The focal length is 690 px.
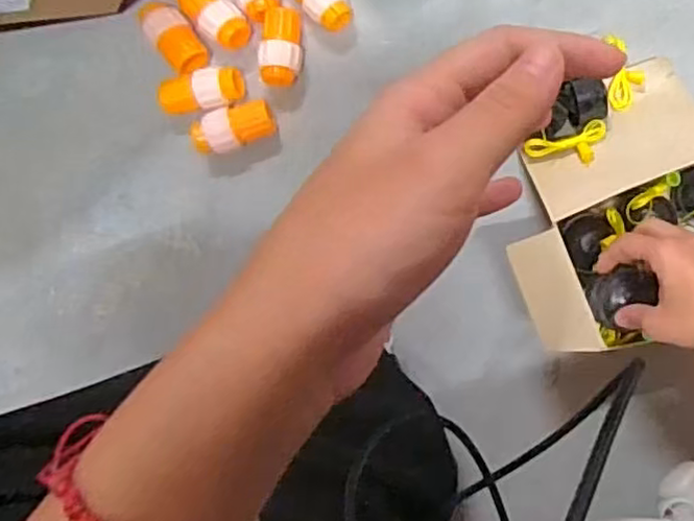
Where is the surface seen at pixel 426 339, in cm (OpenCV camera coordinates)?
(7.0, 6.3, 59.5)

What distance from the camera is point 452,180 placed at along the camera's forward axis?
160 mm

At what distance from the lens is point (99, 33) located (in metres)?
0.658

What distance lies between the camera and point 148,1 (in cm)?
65.6

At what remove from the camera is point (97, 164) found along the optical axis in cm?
67.2

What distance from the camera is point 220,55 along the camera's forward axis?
65.1cm

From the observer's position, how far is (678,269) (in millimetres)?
425

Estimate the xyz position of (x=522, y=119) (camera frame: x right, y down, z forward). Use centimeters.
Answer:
(4.4, -3.5, 16.7)

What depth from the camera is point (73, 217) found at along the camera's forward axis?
2.214 feet

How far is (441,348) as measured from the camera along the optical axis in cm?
59.4

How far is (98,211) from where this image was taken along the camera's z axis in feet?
2.203

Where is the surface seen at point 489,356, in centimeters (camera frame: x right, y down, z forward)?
(12.2, 7.8, 58.5)
